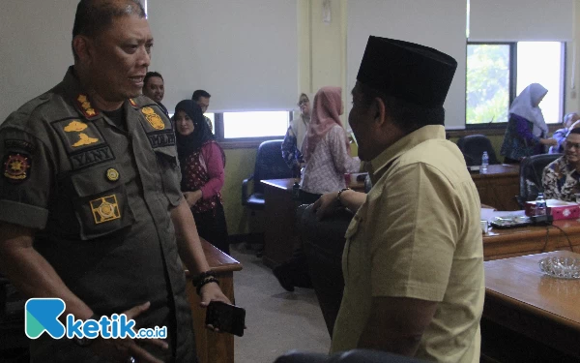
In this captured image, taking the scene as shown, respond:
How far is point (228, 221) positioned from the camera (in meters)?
6.32

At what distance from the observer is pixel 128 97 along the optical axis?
1.46 m

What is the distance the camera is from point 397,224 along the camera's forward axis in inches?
42.7

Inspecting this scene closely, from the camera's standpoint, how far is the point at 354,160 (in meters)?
4.52

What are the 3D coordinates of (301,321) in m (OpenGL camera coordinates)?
(0.07, -0.90, -4.01)

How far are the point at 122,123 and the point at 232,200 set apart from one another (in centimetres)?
484

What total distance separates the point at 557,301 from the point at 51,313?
1.42 m

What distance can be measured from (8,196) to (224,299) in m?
0.61

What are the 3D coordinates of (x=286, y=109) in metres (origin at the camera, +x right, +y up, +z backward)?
(-0.03, 0.73, -6.32)

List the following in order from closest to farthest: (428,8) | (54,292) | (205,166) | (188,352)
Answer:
(54,292) → (188,352) → (205,166) → (428,8)

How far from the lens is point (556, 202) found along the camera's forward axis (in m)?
3.33

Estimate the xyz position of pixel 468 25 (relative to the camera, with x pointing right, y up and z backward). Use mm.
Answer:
(2049, 1788, -7156)

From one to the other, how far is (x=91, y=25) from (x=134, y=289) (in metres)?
0.61

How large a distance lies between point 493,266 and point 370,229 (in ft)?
4.23

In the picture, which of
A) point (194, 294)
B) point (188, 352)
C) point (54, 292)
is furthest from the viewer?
point (194, 294)

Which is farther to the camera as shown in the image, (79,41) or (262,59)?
(262,59)

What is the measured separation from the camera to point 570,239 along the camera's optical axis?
3.03 metres

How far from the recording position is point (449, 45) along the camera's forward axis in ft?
23.2

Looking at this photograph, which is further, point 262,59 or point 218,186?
point 262,59

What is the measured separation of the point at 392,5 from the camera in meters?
6.80

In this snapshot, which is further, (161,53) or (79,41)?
(161,53)

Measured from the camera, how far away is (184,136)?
12.2 ft

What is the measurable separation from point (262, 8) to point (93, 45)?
4.89m
